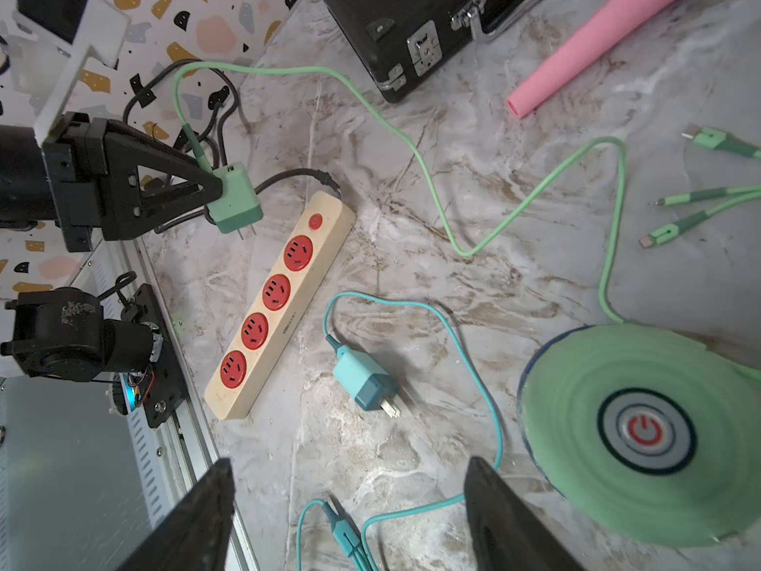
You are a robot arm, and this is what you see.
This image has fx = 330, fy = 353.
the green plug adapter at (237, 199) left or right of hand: left
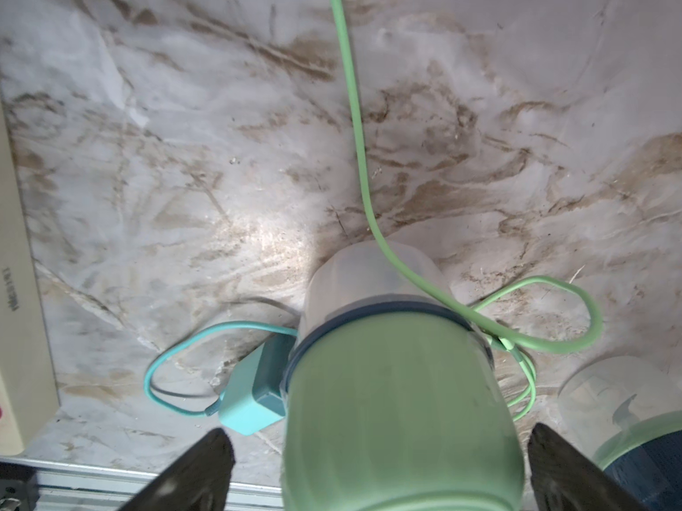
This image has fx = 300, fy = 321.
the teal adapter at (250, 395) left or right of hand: left
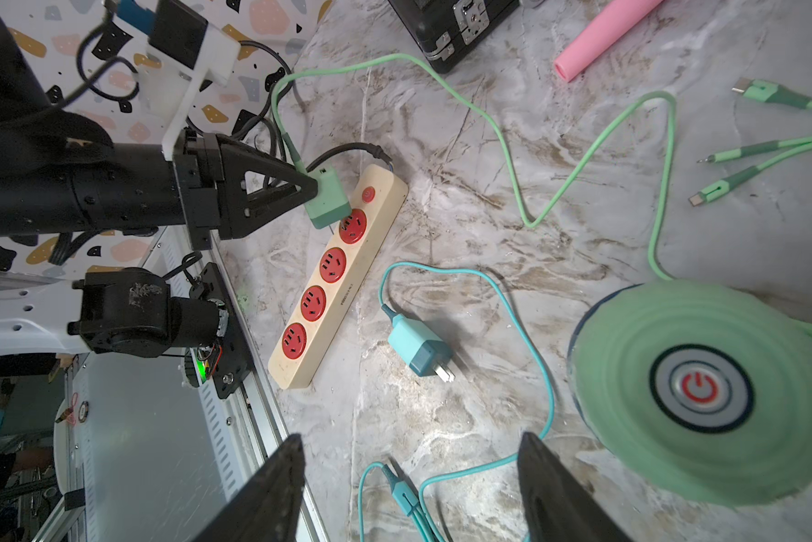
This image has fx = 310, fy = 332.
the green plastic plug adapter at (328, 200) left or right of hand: left
